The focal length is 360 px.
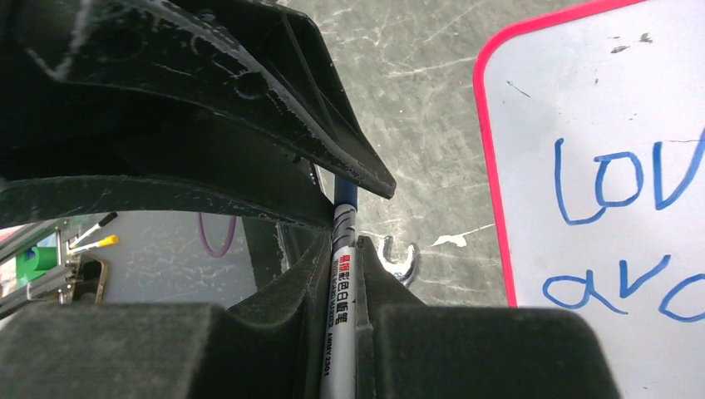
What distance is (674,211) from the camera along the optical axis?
18.7 cm

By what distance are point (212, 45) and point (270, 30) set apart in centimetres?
5.2

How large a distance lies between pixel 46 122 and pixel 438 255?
324 mm

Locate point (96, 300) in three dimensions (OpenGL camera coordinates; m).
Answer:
(-0.431, -0.169, -0.587)

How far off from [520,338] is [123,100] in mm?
119

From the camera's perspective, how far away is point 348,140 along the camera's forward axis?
143 millimetres

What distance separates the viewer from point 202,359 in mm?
35

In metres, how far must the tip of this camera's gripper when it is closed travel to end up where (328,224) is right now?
0.013

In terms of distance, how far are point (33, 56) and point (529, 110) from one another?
7.88 inches

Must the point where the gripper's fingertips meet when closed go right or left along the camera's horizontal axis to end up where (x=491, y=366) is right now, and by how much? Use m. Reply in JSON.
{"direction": "right", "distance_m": 0.017}

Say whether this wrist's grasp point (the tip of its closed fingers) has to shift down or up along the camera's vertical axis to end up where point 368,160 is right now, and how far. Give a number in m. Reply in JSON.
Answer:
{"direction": "up", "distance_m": 0.034}

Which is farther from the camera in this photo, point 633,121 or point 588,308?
point 588,308

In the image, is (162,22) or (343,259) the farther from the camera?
(343,259)

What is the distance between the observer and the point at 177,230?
1.744 ft

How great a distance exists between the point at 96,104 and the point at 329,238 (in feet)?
0.275

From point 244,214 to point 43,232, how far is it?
2.600 feet

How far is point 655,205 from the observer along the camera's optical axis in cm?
19.0

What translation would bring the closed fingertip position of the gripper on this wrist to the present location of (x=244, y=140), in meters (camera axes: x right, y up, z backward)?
(-0.042, 0.043, -0.002)

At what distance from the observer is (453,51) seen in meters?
0.381

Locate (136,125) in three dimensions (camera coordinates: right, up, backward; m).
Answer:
(-0.072, 0.023, -0.115)

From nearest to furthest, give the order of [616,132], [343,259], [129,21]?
[129,21] → [343,259] → [616,132]

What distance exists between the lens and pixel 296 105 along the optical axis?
0.109 meters

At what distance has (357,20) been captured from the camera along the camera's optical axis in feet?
1.446

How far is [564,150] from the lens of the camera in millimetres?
195

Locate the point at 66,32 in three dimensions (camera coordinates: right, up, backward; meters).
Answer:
(-0.053, 0.030, -0.065)

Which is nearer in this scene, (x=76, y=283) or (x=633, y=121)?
(x=633, y=121)

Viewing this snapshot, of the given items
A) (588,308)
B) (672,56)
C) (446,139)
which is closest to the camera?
(672,56)
